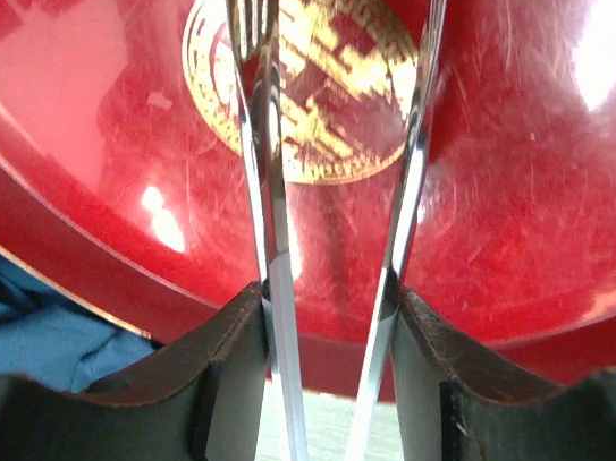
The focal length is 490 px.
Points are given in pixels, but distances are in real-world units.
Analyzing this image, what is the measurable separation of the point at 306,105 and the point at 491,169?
0.190 feet

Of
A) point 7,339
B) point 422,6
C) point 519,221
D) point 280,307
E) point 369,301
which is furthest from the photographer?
point 7,339

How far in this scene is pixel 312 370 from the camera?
23.3 centimetres

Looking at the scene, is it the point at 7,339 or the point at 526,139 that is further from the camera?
the point at 7,339

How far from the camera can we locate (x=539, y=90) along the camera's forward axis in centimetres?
12.1

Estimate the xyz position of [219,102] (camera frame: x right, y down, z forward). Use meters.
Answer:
(-0.027, -0.039, 0.152)

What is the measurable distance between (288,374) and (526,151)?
9.4cm

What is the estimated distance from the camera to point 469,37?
0.12 meters

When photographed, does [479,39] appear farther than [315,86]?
No

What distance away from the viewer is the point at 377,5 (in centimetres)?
11.6

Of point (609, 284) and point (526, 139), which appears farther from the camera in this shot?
point (609, 284)

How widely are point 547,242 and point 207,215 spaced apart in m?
0.13

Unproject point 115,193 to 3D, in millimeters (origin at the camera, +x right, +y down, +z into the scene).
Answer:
(-77, -15, 203)

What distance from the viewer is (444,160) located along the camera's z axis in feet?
0.48

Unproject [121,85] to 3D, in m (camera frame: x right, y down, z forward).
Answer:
(-0.058, -0.046, 0.158)

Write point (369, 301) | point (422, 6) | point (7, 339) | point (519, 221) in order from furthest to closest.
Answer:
1. point (7, 339)
2. point (369, 301)
3. point (519, 221)
4. point (422, 6)

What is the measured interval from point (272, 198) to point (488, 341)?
13.1cm

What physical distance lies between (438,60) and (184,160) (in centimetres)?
9.6

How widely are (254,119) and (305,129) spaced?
0.103 feet

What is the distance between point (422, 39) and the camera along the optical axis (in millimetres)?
119

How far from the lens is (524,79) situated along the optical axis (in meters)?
0.12

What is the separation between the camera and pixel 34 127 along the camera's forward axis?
18.5 cm

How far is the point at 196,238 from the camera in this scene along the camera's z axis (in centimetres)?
21.1
